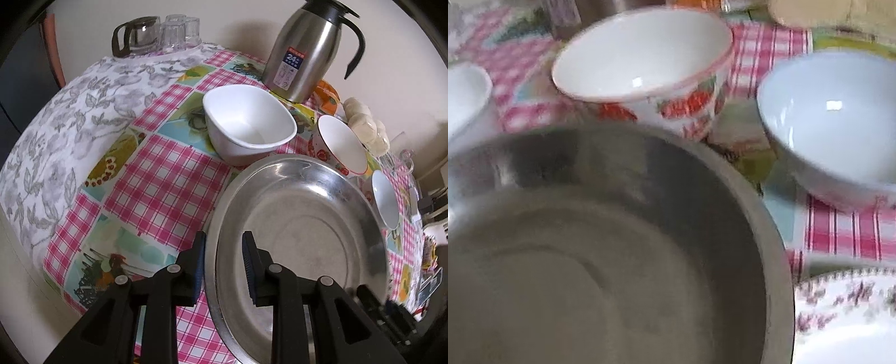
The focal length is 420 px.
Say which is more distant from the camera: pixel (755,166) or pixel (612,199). pixel (755,166)
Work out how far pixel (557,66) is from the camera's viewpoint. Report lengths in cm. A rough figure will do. 25 cm
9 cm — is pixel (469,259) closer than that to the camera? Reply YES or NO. NO
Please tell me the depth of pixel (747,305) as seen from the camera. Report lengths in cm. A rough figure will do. 12 cm
